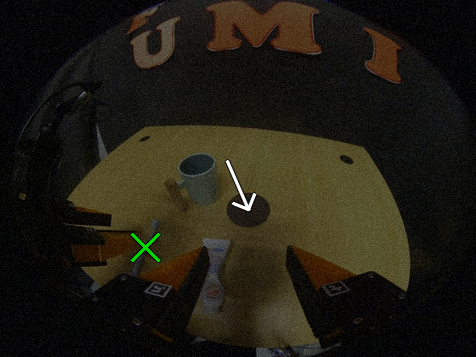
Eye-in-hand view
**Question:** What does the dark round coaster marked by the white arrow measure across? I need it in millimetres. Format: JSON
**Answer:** {"estimate_mm": 84}

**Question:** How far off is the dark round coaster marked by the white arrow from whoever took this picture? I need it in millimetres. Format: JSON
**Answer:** {"estimate_mm": 313}

